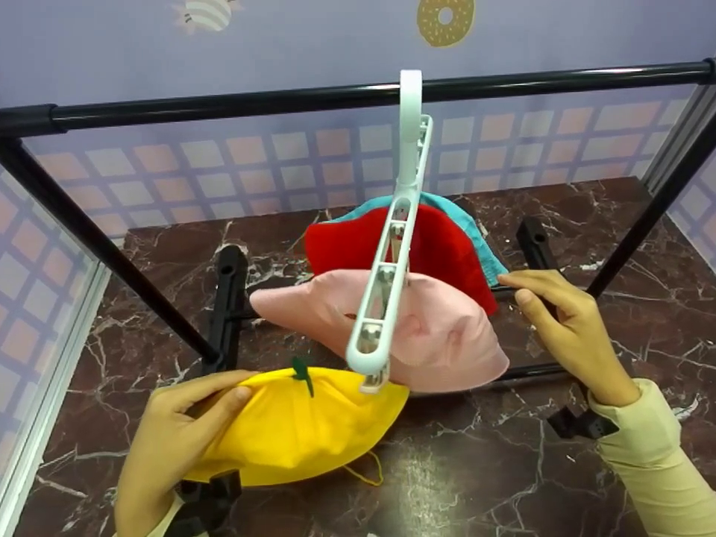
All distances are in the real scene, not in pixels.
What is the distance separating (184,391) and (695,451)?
2.103 ft

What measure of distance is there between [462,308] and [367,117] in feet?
1.53

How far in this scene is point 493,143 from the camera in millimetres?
757

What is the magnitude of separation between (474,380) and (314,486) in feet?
0.82

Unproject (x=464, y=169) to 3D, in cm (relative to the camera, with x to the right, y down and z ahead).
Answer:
(22.1, -20.5, 79.8)

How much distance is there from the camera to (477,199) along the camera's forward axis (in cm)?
82.9

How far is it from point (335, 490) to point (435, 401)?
0.588ft

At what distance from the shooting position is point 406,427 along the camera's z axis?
21.50 inches

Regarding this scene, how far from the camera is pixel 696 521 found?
1.029ft

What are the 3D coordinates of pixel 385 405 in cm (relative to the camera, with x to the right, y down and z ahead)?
(3.3, 16.2, 45.8)

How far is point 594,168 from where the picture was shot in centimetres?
81.9

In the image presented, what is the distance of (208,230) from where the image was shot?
2.706 feet

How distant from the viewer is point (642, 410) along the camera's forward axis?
327 millimetres

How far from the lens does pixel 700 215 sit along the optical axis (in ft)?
2.41

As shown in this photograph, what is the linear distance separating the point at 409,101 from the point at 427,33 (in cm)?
40.8

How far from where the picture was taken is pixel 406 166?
1.081 feet

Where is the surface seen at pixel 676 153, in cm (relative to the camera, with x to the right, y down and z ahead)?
(65.6, -23.7, 75.0)
